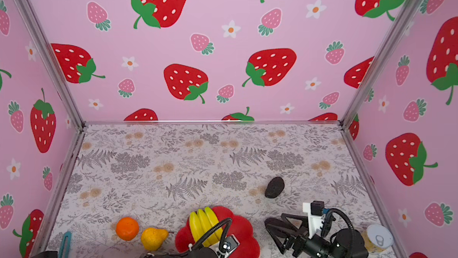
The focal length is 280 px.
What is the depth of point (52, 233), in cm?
92.5
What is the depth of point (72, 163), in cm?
114.0
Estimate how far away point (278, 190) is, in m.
0.984
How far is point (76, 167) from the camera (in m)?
1.093
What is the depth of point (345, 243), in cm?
61.9
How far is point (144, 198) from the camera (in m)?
1.006
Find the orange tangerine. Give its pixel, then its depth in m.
(127, 228), 0.871 m
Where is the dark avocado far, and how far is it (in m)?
(275, 186), 0.995 m
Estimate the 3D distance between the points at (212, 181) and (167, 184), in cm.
17.0
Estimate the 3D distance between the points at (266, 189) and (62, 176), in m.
0.803
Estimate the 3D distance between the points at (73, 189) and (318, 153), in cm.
96.6
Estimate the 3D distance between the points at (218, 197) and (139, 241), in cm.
30.9
